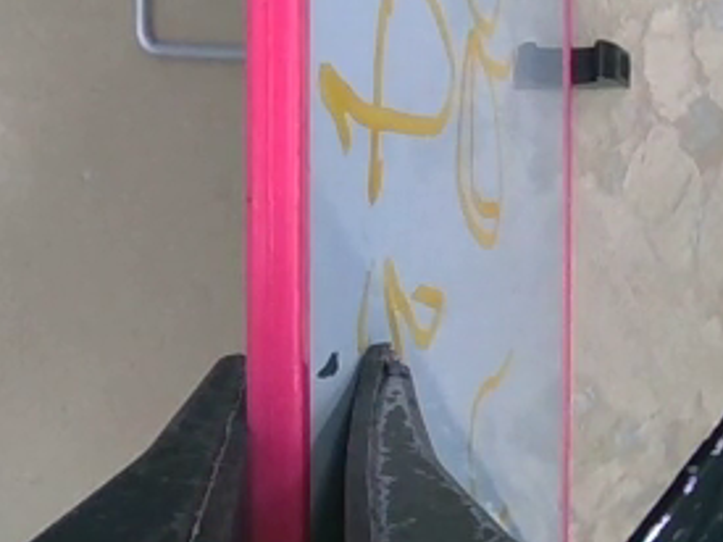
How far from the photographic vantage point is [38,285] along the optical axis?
35.6 centimetres

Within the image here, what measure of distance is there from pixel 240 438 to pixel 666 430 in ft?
1.16

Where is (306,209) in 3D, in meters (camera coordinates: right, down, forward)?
(-0.006, -0.006, 0.117)

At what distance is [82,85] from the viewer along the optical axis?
35.7cm

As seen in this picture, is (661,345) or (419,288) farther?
(661,345)

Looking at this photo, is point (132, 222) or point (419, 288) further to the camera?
point (132, 222)

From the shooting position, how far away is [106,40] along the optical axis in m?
0.36

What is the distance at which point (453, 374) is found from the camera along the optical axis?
0.19 meters

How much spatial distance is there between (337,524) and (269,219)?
0.03 m

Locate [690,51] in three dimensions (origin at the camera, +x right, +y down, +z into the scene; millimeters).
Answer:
(128, -86, 434)

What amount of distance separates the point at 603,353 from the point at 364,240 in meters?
0.31

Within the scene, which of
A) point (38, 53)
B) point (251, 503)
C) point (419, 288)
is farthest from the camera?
point (38, 53)

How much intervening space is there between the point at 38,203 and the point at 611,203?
0.21 m

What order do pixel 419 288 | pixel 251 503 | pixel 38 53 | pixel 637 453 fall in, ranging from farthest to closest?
pixel 637 453, pixel 38 53, pixel 419 288, pixel 251 503

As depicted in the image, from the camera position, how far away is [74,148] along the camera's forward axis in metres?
0.36

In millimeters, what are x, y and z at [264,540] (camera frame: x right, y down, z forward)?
(-10, 26, 113)

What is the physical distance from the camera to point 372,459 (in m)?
0.11

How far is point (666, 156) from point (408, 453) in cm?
34.7

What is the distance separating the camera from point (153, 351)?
370mm

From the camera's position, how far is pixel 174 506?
0.314 ft

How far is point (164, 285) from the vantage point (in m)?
0.37
